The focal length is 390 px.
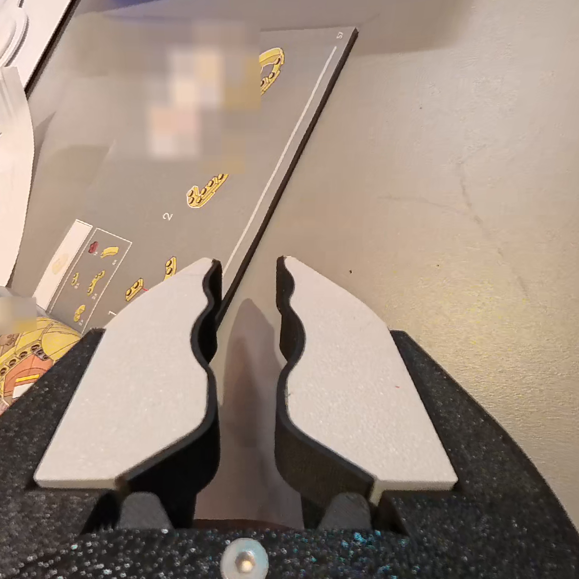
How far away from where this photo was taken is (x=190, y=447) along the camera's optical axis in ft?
0.217

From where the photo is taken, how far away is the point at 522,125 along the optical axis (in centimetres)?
14.3

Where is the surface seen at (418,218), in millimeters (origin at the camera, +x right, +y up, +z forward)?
(45, 25, 147)

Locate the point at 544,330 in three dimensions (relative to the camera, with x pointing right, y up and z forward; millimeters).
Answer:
(73, -12, 122)

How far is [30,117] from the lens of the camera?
26.1 cm

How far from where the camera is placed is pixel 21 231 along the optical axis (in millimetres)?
244

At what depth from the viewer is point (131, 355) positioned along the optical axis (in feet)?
0.271

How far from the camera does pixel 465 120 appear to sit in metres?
0.151

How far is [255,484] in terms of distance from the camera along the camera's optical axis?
0.452ft

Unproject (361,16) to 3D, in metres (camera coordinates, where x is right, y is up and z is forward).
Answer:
(0.032, 0.124, 0.187)

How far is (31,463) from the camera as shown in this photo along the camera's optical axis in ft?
0.196

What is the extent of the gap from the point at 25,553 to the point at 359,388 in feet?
0.199

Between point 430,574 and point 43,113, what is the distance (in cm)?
35.2

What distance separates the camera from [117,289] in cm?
18.9
